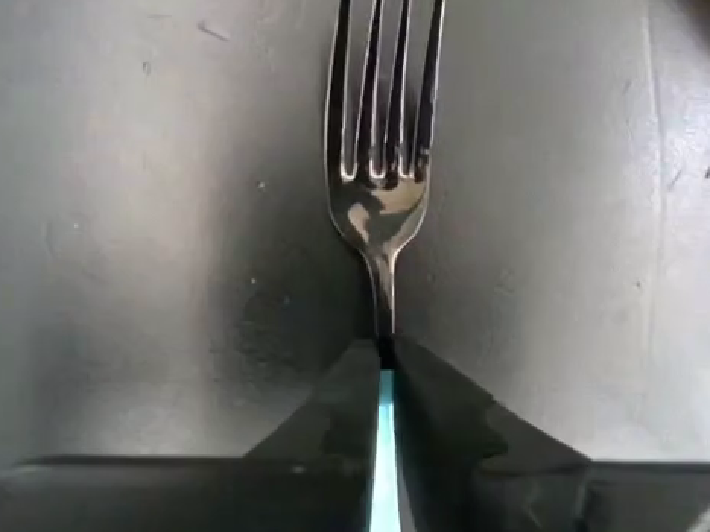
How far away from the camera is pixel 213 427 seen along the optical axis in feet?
0.35

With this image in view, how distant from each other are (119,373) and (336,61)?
7.8 cm

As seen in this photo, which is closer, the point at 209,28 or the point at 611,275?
the point at 209,28

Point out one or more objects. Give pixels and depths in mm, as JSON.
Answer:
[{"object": "metal-headed fork", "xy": [383, 145], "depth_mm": 101}]

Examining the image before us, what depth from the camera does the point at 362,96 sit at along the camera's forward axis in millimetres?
99

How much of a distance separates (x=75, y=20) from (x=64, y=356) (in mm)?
66

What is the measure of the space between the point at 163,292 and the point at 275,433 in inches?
1.98

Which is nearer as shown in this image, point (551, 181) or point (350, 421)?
point (350, 421)

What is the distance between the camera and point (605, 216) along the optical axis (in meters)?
0.11

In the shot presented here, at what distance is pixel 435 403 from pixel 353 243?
40mm

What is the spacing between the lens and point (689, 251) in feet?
0.39

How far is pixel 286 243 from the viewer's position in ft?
0.34

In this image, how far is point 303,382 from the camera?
0.11 metres

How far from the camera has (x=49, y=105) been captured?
9.1 cm

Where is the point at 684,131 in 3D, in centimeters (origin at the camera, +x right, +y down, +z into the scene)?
(7.3, -3.0, 11.3)

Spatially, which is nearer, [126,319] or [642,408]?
[126,319]

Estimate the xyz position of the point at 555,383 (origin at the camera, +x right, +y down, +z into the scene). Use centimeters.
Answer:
(4.7, 2.8, 11.7)

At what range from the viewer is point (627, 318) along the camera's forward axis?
0.12 m
